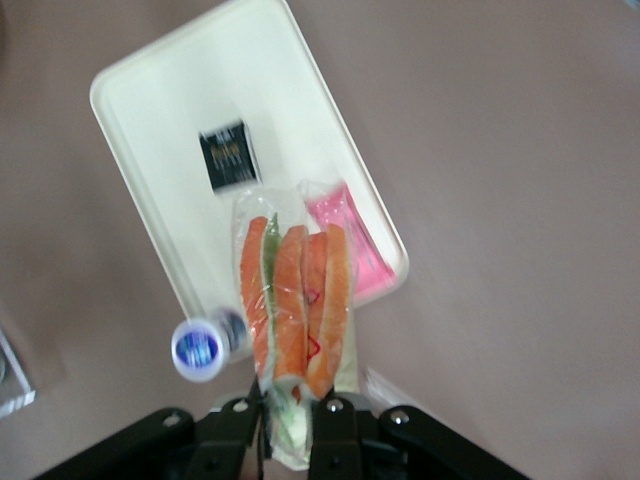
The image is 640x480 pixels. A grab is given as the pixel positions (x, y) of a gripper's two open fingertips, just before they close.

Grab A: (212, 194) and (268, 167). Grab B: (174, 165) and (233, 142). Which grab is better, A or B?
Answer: A

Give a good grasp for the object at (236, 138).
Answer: [[204, 170], [264, 151]]

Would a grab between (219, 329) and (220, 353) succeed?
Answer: No

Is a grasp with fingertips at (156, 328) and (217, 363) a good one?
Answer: No

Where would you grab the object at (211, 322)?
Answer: [[188, 310], [231, 373]]

